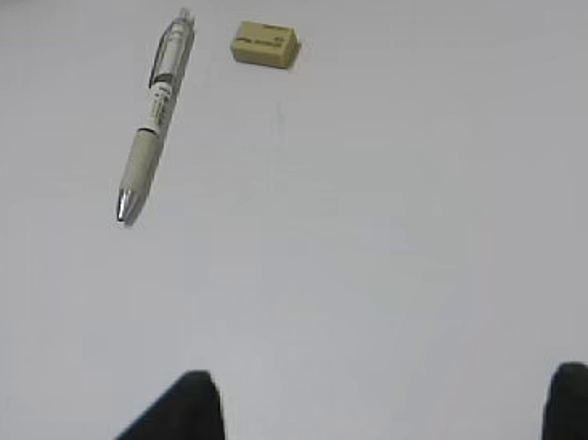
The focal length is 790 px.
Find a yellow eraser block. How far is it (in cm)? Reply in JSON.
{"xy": [259, 44], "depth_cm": 43.3}
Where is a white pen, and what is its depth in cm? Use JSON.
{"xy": [177, 37], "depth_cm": 44.6}
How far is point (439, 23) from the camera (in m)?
0.447
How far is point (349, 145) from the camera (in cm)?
40.7
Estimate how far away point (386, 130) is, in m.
0.410
